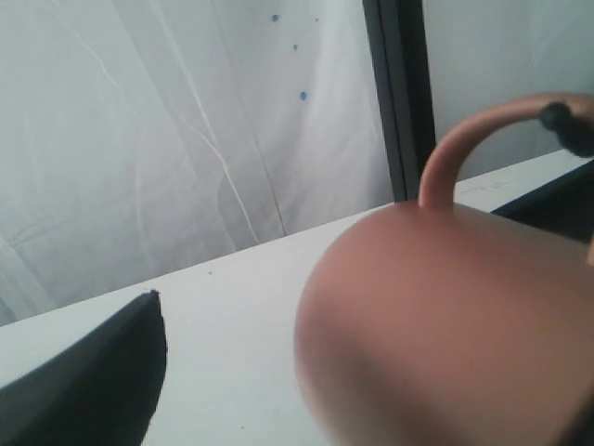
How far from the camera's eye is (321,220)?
0.715 m

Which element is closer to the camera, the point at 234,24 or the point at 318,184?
the point at 234,24

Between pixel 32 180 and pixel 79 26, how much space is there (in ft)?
0.709

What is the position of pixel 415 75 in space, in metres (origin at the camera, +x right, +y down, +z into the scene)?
(0.045, -0.048, 0.173)

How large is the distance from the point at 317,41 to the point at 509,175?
302 millimetres

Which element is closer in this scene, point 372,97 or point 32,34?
point 32,34

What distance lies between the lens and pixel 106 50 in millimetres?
561

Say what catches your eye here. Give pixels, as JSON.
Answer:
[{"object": "rack hook", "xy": [556, 116]}, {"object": "mug", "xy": [445, 317]}]

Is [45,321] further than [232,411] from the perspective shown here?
Yes

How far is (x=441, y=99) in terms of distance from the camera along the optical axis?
2.220 ft

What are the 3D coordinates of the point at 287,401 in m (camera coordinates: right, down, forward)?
(-0.007, 0.167, 0.386)

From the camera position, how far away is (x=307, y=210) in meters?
0.704

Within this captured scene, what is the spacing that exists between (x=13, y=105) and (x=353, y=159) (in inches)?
17.73

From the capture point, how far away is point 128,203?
655 mm

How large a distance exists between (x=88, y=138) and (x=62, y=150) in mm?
37

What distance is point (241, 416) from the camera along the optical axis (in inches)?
15.07

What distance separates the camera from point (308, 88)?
62.3cm

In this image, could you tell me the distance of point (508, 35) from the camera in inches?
25.83
